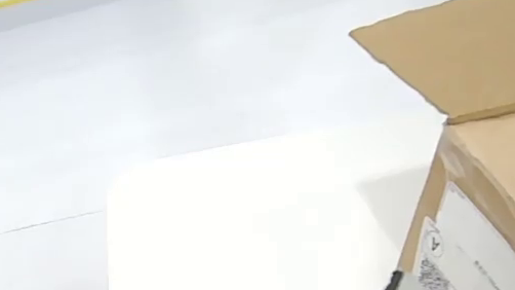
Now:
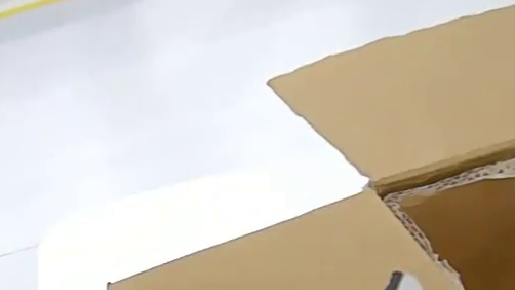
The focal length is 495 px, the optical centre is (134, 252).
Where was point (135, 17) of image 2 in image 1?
out of view
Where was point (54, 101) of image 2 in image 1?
[102, 76]
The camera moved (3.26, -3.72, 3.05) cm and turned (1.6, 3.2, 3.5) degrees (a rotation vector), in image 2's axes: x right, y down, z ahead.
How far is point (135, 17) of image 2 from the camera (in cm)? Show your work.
Same point in image 1: out of view, so can't triangulate
Estimated depth ~ 213.8 cm
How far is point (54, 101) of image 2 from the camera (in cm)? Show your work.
Same point in image 1: (102, 76)
Lens distortion: small
Without the rotation = (102, 76) rotated by (-1.6, -3.2, -3.5) degrees = (64, 94)
Shift in x = 64 - 54 = 10 px
Pixels from centre = 64 - 134 = -70 px
Depth = (focal length * move right - pixels from centre * move ahead) / shift = (495 * 3.26 - (-70) * 3.05) / 10 = (1613.7 - (-213.5)) / 10 = 1827.2 / 10 = 182.7 cm
